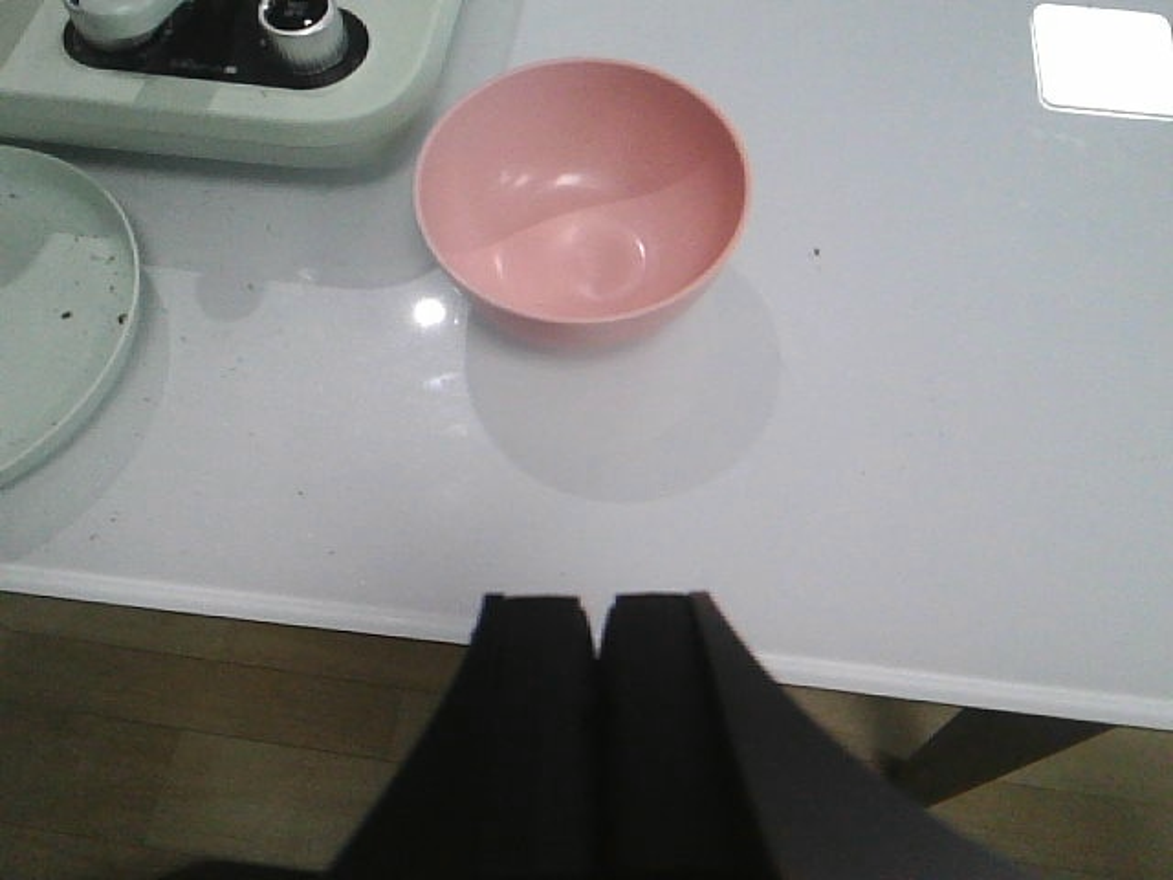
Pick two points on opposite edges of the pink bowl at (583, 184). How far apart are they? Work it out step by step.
Real span ≈ 13.2 cm
Edge pixels: (416, 191), (746, 191)
Span in pixels = 746 − 416 = 330 px
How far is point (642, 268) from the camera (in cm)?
39.6
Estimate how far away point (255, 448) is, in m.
0.373
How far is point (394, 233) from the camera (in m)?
0.423
